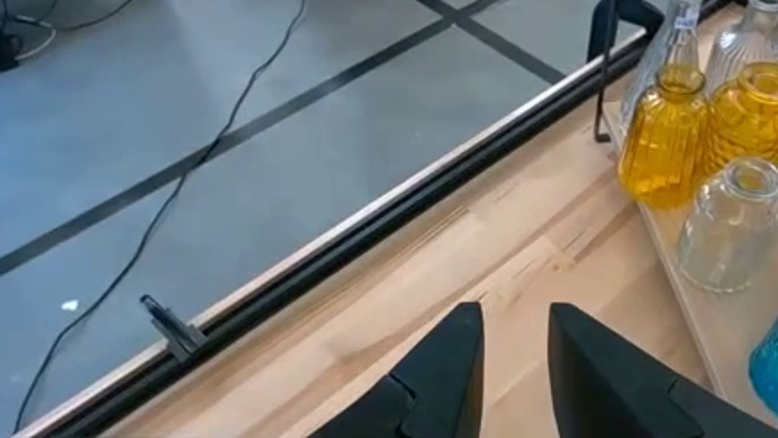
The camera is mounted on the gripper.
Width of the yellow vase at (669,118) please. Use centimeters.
The yellow vase at (669,118): about 5.4 cm.
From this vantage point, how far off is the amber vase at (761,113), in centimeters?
It's roughly 41.9 cm from the lens.
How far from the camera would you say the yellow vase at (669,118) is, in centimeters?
It's roughly 42.6 cm from the lens.
